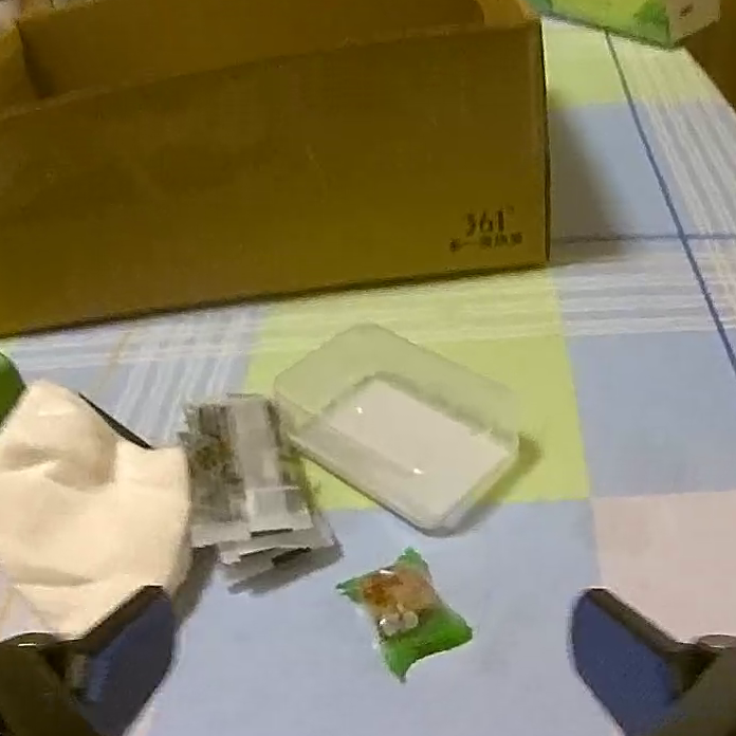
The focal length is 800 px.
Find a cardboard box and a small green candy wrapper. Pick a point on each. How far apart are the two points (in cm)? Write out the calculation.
Cardboard box: at (312, 121), depth ≈ 33.3 cm
Small green candy wrapper: at (412, 622), depth ≈ 24.7 cm
Gap across the image ≈ 19.9 cm
Depth gap = 33.3 − 24.7 = 8.6 cm
Straight-line distance = √(gap across the image² + depth gap²) = √(19.9² + 8.6²) = 21.7 cm
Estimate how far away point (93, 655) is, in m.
0.097
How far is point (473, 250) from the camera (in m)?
0.386
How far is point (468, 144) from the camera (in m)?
0.344
